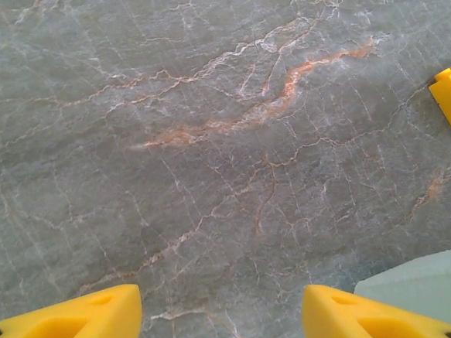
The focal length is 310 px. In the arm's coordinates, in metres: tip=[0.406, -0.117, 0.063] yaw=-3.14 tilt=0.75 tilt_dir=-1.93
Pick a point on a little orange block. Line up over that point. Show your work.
Little orange block: pixel (450, 88)
Going straight down, the gripper lands at: (189, 286)
Error right in the picture ≈ 0.167 m
Error up in the picture ≈ 0.120 m
Picture right, in the arm's axes = (cos(yaw), sin(yaw)) = (cos(-3.14), sin(-3.14)) = (-1.000, -0.002)
Picture up, in the arm's axes = (-sin(yaw), cos(yaw)) = (0.002, -1.000)
Move = error right * picture right + error up * picture up = 0.167 * (-1.000, -0.002) + 0.120 * (0.002, -1.000) = (-0.167, -0.120) m
Target = tip + move = (0.406, -0.117) + (-0.167, -0.120) = (0.239, -0.237) m
Distance to move = sqrt((-0.167)^2 + (-0.120)^2) = 0.206 m
Lined up before the move (within 0.02 m)? 0.206 >= 0.02, so no
